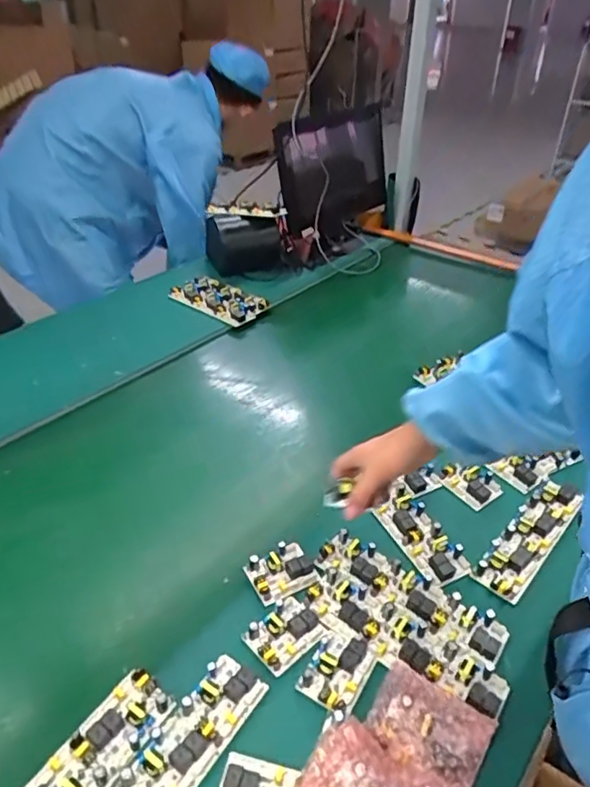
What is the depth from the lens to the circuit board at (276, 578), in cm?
71.4
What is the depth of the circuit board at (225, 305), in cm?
135.9
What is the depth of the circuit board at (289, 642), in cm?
65.7
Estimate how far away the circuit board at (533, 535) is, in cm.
78.1
